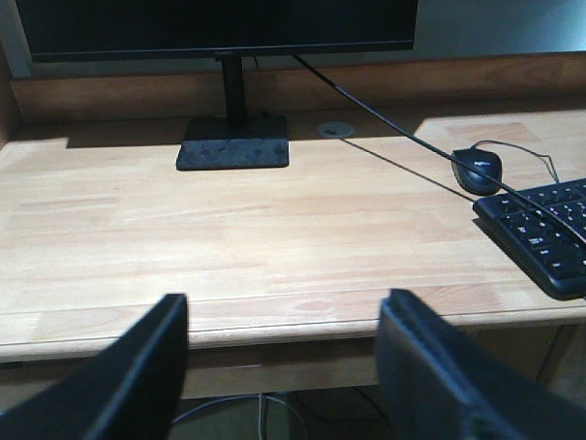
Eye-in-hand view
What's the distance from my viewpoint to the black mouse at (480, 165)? Approximately 26.2 inches.
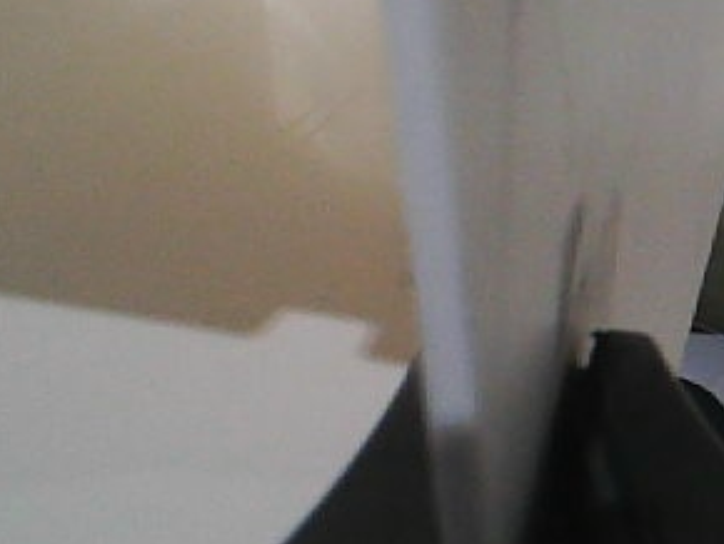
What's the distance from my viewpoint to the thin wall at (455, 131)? Approximately 3.4 inches.
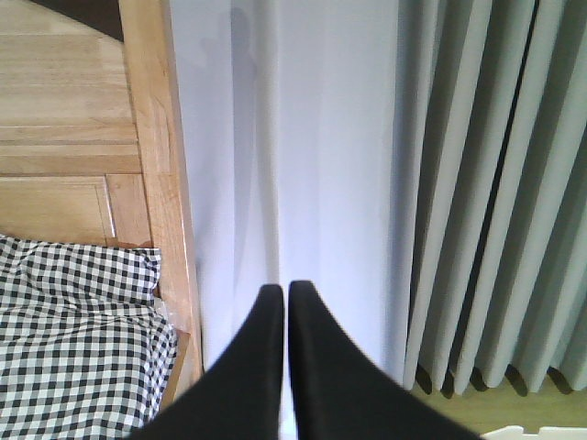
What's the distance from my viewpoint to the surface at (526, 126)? Approximately 37.2 inches.
